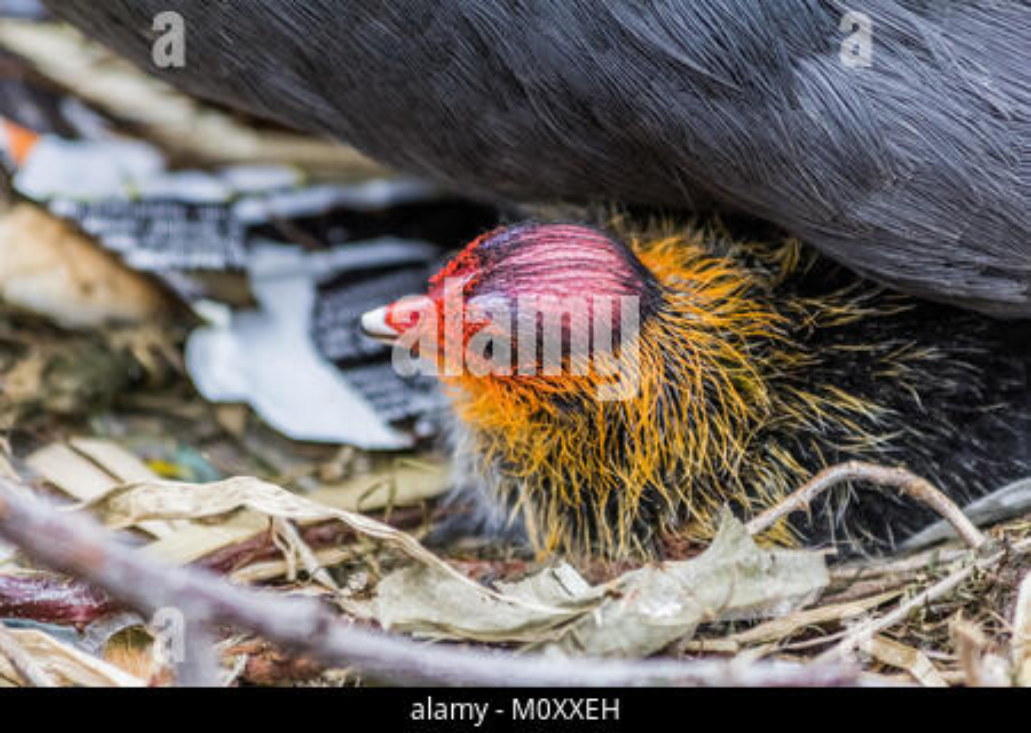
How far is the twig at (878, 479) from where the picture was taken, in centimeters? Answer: approximately 18.3cm
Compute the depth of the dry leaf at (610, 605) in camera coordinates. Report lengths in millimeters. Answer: approximately 171mm
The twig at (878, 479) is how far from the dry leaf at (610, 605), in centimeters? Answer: approximately 2.9cm
